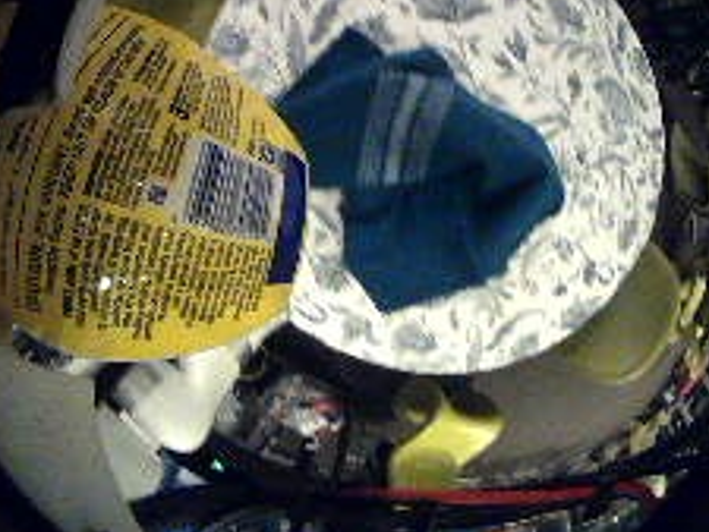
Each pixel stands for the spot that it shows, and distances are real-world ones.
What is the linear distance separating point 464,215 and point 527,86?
0.233 metres

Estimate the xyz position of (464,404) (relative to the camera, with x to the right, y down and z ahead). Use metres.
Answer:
(0.668, 0.889, 1.329)

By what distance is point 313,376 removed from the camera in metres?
1.432

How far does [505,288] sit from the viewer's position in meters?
0.358

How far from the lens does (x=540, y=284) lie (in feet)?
1.148

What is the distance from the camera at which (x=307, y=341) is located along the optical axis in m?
1.513

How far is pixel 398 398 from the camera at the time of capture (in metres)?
1.571

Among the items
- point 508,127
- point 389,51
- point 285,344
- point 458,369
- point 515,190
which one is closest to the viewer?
point 508,127

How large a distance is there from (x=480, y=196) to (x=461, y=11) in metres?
0.277

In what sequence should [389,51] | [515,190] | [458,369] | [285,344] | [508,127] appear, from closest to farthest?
1. [508,127]
2. [515,190]
3. [389,51]
4. [458,369]
5. [285,344]

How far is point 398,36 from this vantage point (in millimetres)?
214

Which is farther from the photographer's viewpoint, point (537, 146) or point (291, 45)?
point (291, 45)

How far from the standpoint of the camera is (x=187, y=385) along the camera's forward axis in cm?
26.0

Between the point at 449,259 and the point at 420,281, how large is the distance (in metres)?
0.041

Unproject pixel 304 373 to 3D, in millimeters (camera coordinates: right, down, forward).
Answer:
(-298, 664, 1414)

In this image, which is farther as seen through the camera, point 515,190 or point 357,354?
point 357,354

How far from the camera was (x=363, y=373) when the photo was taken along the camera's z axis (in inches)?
62.01

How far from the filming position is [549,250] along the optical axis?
1.059ft

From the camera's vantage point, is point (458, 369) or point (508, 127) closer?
point (508, 127)

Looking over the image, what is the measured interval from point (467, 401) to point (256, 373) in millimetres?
1275

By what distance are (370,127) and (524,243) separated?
298 millimetres

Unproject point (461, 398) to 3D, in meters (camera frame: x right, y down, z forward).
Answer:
(0.682, 0.890, 1.412)

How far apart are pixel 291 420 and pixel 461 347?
1035mm
